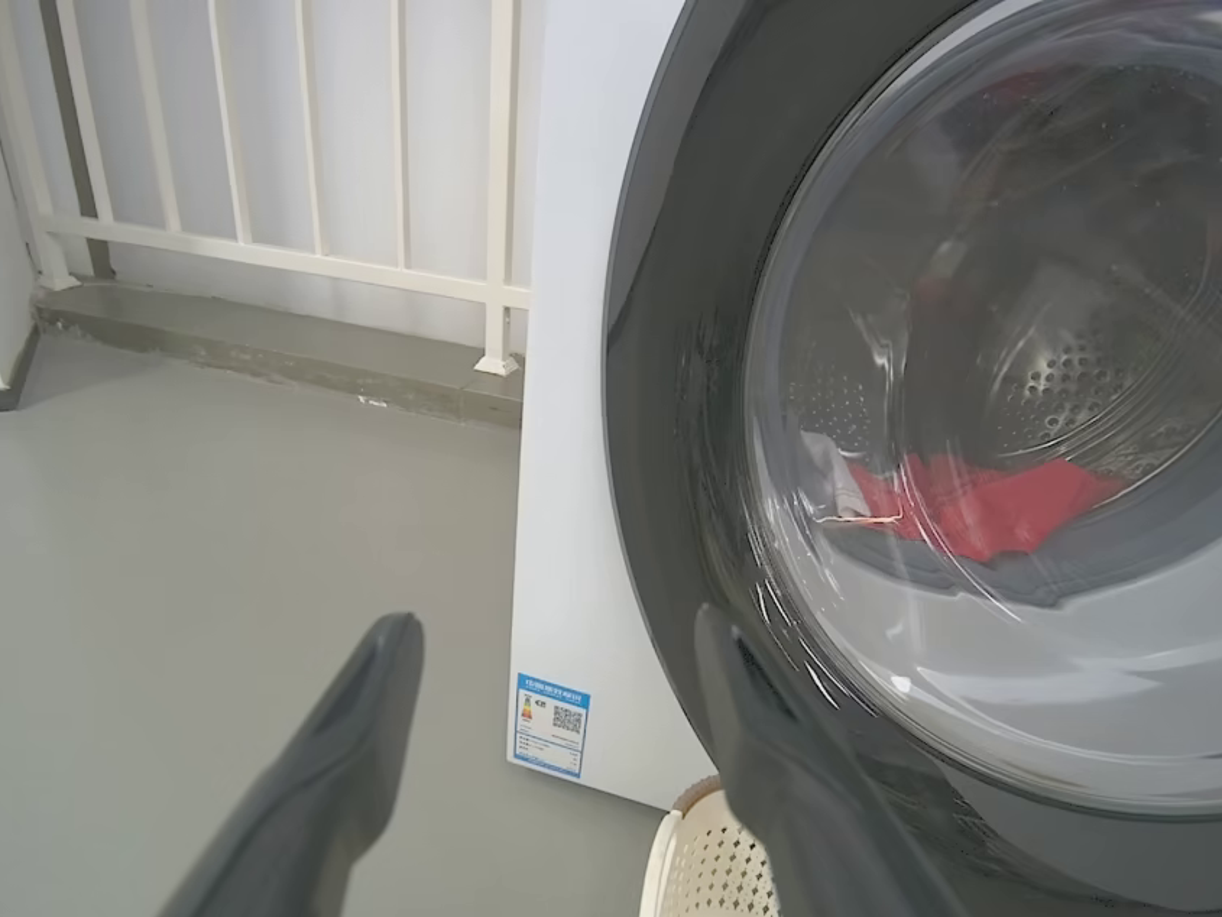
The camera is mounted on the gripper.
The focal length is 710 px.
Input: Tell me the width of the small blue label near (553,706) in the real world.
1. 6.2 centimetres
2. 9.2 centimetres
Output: 1. 6.2 centimetres
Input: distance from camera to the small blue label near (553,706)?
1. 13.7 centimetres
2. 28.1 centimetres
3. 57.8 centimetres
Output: 3. 57.8 centimetres
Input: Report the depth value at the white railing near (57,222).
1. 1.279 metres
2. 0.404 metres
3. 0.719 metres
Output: 1. 1.279 metres
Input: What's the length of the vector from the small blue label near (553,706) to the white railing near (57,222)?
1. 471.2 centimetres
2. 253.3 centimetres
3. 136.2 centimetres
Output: 3. 136.2 centimetres
